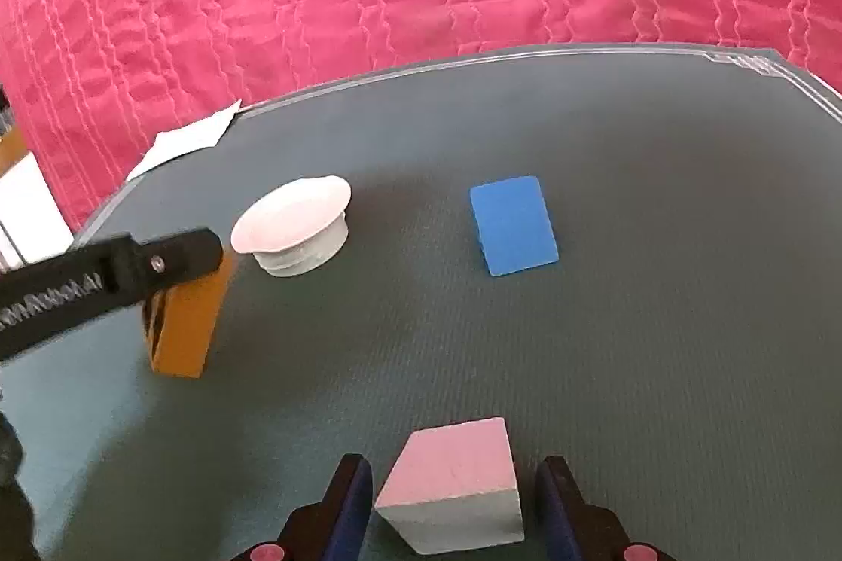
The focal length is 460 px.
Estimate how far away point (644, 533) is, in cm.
11.2
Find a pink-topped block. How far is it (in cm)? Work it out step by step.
Location: (455, 492)
Edges: (373, 503), (516, 478)
Size in pixels = √((516 - 373)² + (503 - 478)²) = 145 px
Physical size ≈ 3.5 cm
Distance = focal length × physical size / size in pixels = 460 × 3.5 / 145 = 11.1 cm
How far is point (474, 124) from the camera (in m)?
0.298
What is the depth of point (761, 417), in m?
0.125
